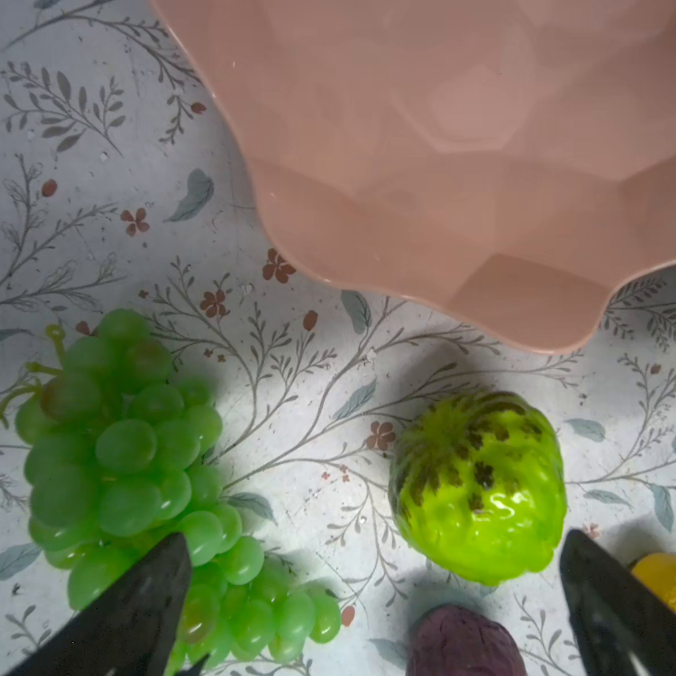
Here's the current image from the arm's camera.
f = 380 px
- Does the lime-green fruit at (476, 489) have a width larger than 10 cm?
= Nope.
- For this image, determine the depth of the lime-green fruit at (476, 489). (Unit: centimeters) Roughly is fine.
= 14
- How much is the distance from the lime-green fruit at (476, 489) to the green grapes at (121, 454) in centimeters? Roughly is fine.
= 12
